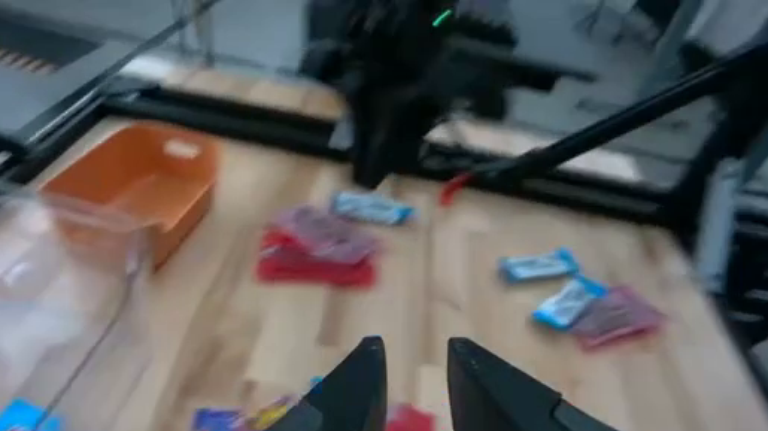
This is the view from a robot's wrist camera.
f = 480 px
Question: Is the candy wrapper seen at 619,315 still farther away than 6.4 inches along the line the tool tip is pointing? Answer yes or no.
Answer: yes

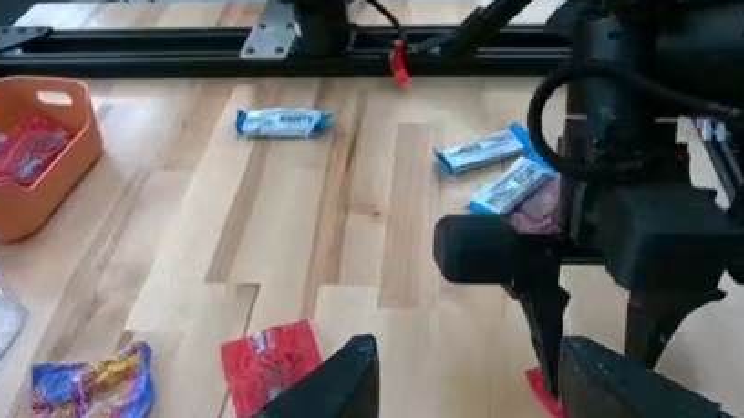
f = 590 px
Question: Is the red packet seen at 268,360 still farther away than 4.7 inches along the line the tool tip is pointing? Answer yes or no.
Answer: yes

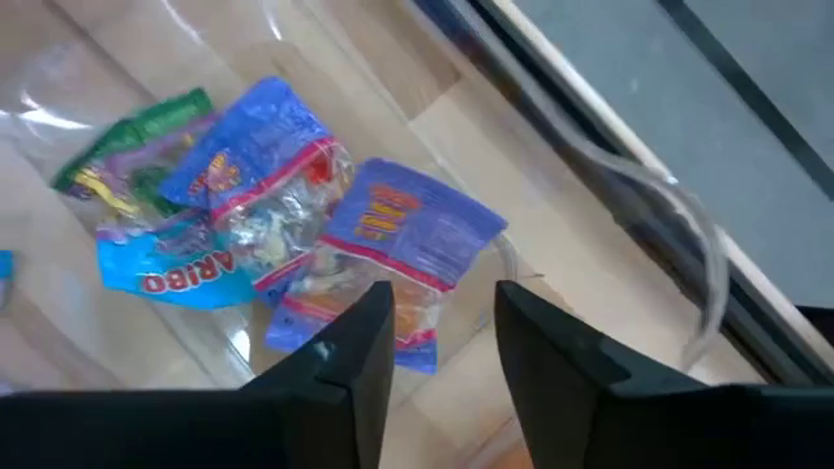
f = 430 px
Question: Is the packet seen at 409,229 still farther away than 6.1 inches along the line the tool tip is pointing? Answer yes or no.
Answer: no

